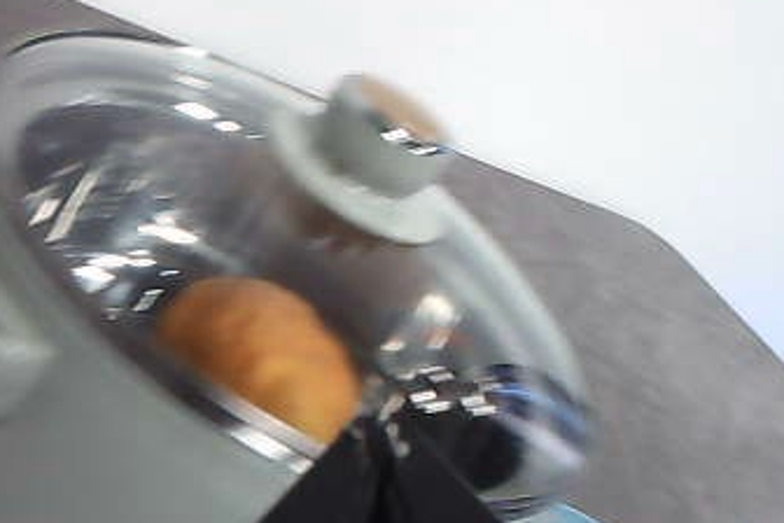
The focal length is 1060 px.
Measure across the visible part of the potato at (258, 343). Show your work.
Physical span ≈ 8.2 cm
Edge pixels: (176, 296), (360, 402)
Span in pixels = √((360 − 176)² + (402 − 296)²) = 212 px
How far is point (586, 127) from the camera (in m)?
1.114
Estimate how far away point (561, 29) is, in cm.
102.0
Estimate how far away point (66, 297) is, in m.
0.267
